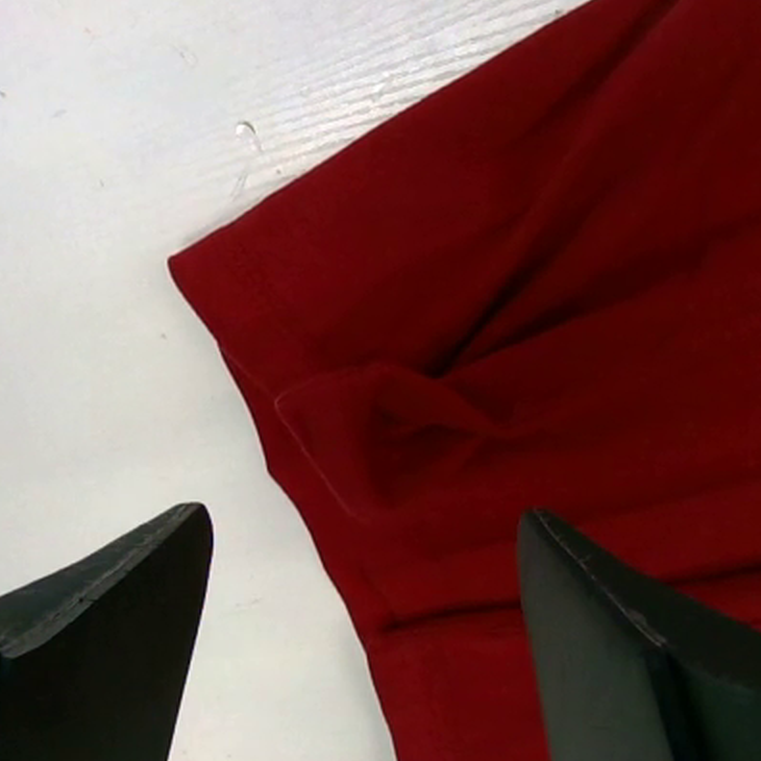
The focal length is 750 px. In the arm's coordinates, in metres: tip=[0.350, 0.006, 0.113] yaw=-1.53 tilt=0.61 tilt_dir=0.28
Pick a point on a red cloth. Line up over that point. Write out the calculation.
Red cloth: at (663, 285)
Spot straight below the gripper: (412, 425)
Offset right in the picture ≈ 0.068 m
Offset up in the picture ≈ 0.040 m
Picture right, in the arm's axes = (cos(yaw), sin(yaw)) = (cos(-1.53), sin(-1.53)) = (0.041, -0.999)
Picture up, in the arm's axes = (-sin(yaw), cos(yaw)) = (0.999, 0.041)
Move = offset right × picture right + offset up × picture up = 0.068 × (0.041, -0.999) + 0.040 × (0.999, 0.041) = (0.043, -0.066) m
Goal = tip + move = (0.350, 0.006) + (0.043, -0.066) = (0.393, -0.060) m
Length of the move = √(0.043² + (-0.066)²) = 0.079 m
Lined up before moving (within 0.02 m)? 0.079 ≥ 0.02, so no
